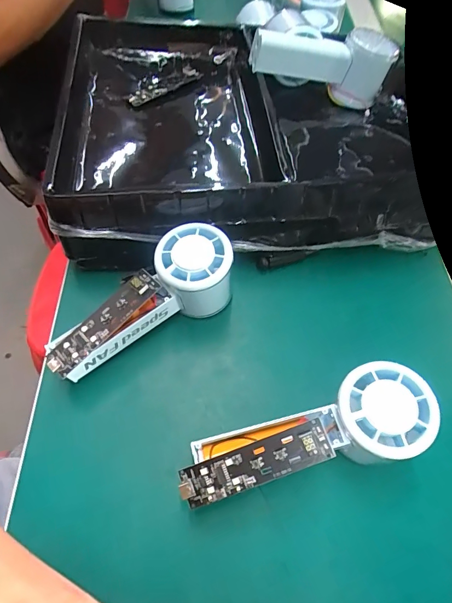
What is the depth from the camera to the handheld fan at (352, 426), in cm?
24.5
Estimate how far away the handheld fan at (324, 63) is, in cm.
39.4
